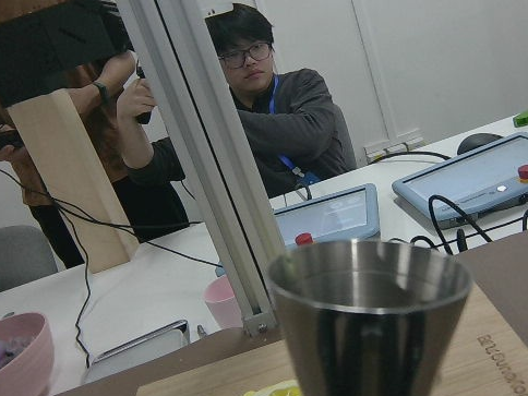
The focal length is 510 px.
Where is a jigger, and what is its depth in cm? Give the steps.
Pixel: (369, 310)
Edge pixels: (285, 338), (450, 338)
Span in the image = 450 − 285 = 165 px
Real span ≈ 4.6 cm
Distance from the camera = focal length × real span / span in the image = 510 × 4.6 / 165 = 14.2 cm
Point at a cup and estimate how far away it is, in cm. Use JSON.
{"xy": [218, 295], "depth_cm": 70.2}
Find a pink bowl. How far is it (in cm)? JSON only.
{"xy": [20, 382], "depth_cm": 66.1}
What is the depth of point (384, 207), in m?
0.97
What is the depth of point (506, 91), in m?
2.49
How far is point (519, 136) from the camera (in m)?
1.00
